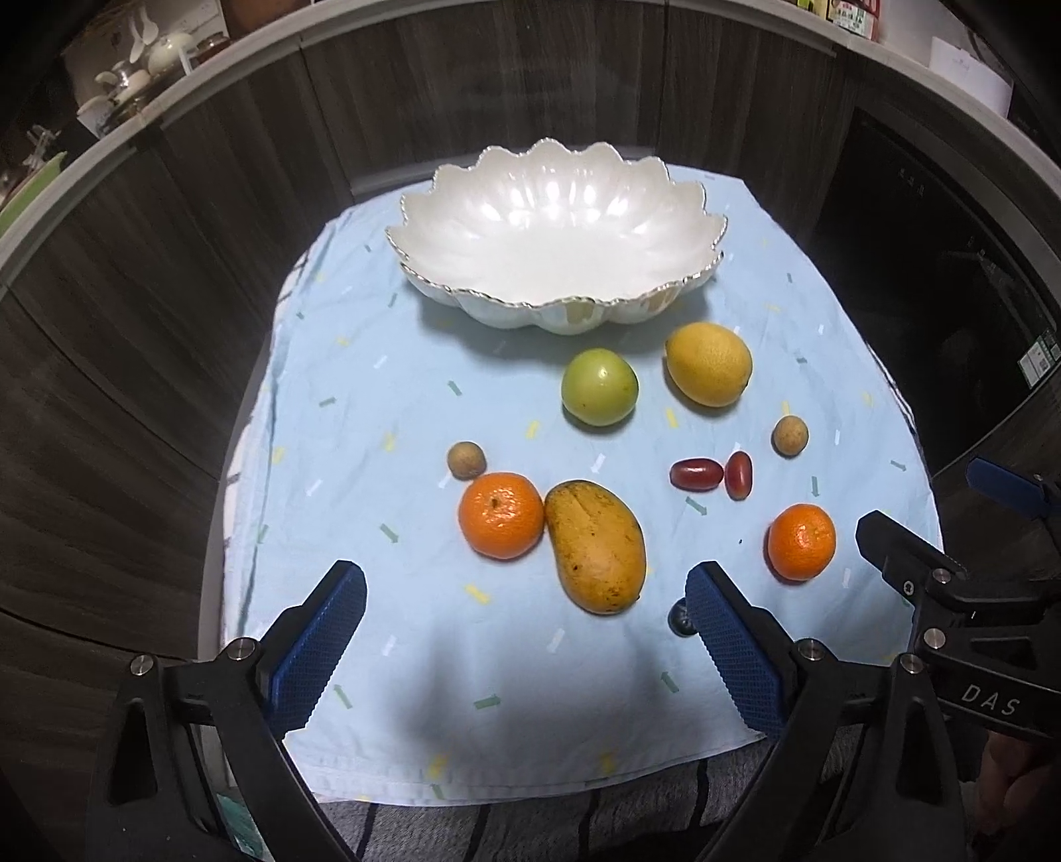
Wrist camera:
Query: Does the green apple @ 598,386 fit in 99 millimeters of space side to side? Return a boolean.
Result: true
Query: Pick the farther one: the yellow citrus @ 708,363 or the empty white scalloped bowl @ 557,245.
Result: the empty white scalloped bowl
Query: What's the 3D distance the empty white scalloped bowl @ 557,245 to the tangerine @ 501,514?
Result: 276 millimeters
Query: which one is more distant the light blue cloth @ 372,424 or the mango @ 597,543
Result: the light blue cloth
